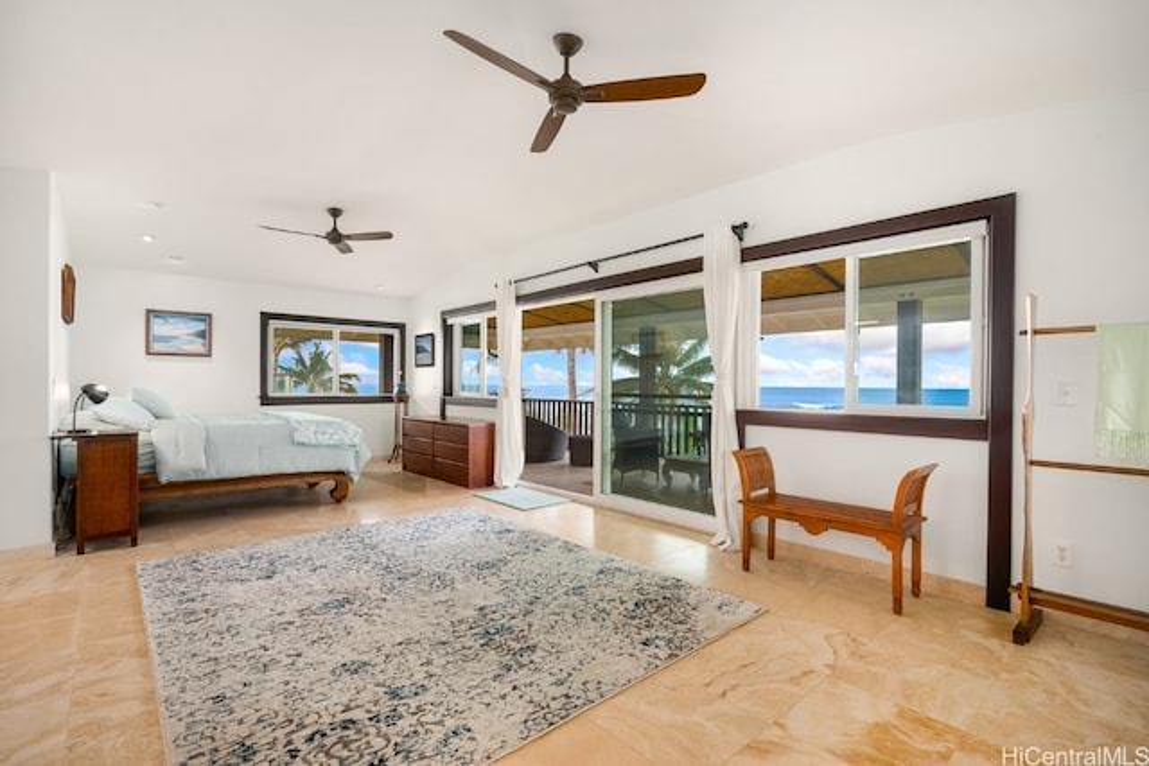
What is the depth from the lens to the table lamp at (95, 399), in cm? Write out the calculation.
Opposite edges: (106, 387), (70, 429)
Physical size across the line of sight ≈ 40.7 cm
Size in pixels = √((106 - 70)² + (429 - 387)²) = 55 px
Focal length ≈ 550 px
Distance from the camera = focal length × physical size / size in pixels = 550 × 40.7 / 55 = 407.0 cm
